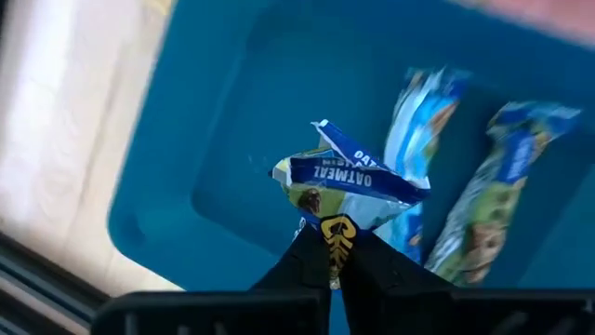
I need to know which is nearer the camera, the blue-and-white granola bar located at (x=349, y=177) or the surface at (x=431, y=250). blue-and-white granola bar located at (x=349, y=177)
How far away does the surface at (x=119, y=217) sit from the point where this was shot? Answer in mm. 181
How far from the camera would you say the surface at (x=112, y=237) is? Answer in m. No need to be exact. 0.18
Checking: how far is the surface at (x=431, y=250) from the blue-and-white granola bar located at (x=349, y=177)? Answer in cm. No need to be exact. 14
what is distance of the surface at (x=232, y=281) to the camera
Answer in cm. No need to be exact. 19
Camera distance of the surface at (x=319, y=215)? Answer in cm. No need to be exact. 9
